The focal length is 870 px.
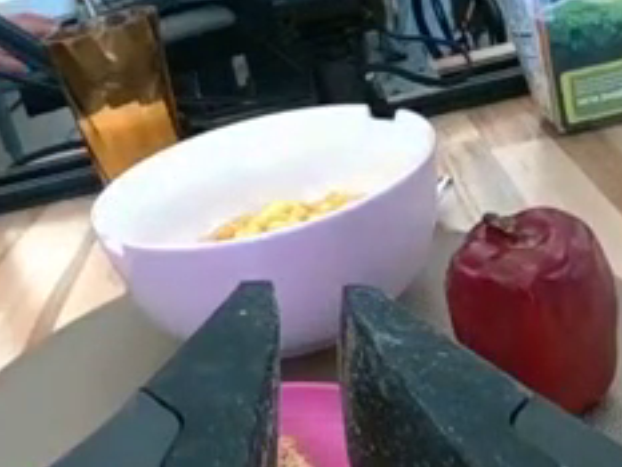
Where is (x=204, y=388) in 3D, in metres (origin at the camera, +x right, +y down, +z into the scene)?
(-0.009, 0.013, 0.075)

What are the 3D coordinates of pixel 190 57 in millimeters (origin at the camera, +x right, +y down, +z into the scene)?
(-166, -241, 1164)

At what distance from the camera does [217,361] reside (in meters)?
0.082

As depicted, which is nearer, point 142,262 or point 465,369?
point 465,369

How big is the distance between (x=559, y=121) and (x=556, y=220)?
1.030 feet

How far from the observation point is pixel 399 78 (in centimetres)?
83.8

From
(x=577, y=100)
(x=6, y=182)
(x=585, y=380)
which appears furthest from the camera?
(x=6, y=182)

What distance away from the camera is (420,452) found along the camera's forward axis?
7.7cm

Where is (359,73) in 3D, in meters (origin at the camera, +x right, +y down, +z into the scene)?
(0.040, -0.139, 0.747)

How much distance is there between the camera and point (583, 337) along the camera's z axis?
354 millimetres

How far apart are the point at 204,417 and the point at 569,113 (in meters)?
0.625

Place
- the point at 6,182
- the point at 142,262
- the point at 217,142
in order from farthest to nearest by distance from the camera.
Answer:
1. the point at 6,182
2. the point at 217,142
3. the point at 142,262

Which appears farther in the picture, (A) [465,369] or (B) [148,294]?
(B) [148,294]

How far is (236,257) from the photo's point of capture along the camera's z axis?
38.4 centimetres

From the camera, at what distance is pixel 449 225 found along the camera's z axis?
0.571 meters

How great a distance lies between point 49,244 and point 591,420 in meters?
0.467

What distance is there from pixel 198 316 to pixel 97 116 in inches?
11.39

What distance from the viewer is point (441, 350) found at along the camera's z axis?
87 millimetres

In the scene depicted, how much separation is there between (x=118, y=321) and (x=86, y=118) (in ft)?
0.607

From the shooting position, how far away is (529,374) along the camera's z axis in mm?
356

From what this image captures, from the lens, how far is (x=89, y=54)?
2.074 feet

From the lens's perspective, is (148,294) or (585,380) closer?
(585,380)

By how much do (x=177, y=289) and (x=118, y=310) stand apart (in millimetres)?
165
